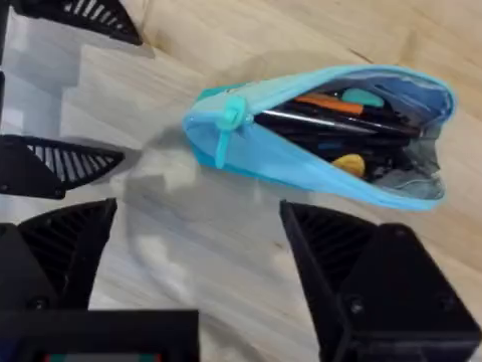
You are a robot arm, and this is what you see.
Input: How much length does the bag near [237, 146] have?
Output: 220 millimeters
